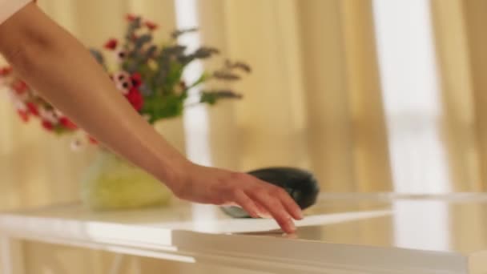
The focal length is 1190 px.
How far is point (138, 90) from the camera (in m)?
2.202
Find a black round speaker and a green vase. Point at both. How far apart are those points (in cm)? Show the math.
Black round speaker: at (287, 182), depth ≈ 174.2 cm
Green vase: at (120, 185), depth ≈ 221.8 cm
Offset across the image ≈ 29.4 cm
Depth offset = 221.8 − 174.2 = 47.6 cm
Distance = √(offset across the image² + depth offset²) = √(29.4² + 47.6²) = 55.9 cm
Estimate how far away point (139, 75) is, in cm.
219.6
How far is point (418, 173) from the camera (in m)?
2.540
